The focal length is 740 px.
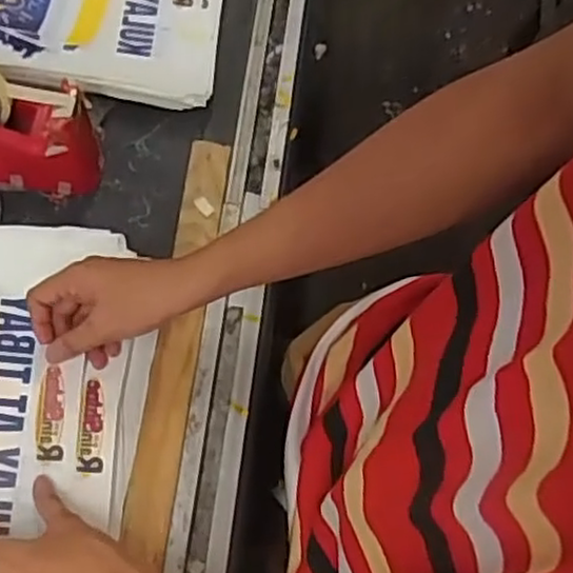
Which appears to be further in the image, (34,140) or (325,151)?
(325,151)

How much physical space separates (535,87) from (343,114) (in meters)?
1.302

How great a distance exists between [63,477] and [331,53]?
4.620ft

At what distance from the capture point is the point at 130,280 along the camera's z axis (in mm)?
551

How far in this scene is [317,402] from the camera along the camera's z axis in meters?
0.649

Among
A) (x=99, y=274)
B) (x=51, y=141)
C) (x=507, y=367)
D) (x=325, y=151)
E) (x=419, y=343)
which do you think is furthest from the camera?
(x=325, y=151)

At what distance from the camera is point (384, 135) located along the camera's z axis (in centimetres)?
51.8

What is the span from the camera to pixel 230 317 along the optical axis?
67.8 centimetres

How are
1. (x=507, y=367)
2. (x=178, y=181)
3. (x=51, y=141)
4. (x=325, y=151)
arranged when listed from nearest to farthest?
(x=507, y=367), (x=51, y=141), (x=178, y=181), (x=325, y=151)

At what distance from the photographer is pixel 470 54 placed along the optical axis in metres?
1.851

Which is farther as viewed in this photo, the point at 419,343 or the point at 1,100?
the point at 1,100

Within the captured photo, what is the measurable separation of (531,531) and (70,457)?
365 millimetres

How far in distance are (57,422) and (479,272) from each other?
0.347 meters

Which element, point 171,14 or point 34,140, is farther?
point 171,14

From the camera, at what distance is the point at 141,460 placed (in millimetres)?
593

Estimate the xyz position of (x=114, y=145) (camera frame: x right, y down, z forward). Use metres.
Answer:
(-0.172, -0.139, 0.723)

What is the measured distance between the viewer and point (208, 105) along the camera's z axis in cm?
74.2

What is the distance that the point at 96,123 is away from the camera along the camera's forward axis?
71.4 centimetres

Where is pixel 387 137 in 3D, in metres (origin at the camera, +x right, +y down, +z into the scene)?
(0.065, -0.099, 0.518)

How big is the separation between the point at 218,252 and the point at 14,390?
0.214 m

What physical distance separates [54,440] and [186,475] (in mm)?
113

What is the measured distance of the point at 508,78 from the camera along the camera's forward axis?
48.5 centimetres

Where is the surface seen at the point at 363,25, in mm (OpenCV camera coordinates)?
(171, -607, 1806)
